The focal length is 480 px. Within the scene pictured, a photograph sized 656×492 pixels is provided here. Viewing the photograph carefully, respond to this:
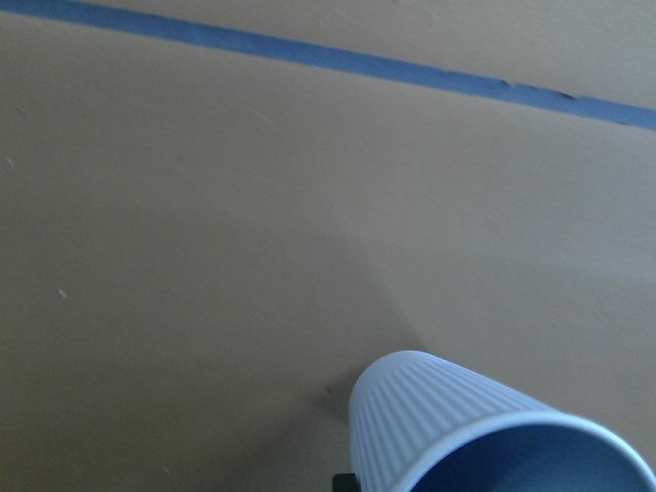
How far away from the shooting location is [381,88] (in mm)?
230

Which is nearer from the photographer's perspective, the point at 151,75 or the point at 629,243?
the point at 151,75

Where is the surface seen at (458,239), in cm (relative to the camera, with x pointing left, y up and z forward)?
(-6.4, 0.5, 23.5)

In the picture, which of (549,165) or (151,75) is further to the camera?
(549,165)

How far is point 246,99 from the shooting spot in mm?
224

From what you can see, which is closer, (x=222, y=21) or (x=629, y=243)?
(x=222, y=21)

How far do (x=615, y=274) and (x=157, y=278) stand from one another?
0.227 m

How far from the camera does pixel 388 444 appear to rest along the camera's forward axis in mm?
148

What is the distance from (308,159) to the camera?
0.228 metres

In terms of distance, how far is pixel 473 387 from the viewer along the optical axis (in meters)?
0.174

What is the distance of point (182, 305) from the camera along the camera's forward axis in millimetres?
220

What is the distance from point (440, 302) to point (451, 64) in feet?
0.387

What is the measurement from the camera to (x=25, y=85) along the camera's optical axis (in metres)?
0.213

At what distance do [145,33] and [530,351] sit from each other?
0.241 meters

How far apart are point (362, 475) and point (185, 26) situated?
0.204 meters

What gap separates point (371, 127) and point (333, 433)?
14.8 centimetres

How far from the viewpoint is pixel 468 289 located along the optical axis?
0.236 metres

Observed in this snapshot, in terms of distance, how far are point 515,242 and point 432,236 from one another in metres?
0.043

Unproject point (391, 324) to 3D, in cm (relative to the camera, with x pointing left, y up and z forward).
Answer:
(-3.0, -3.7, 23.2)

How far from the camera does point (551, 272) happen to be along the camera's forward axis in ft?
0.789

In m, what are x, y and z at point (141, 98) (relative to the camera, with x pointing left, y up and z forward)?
(0.086, 0.069, 0.219)
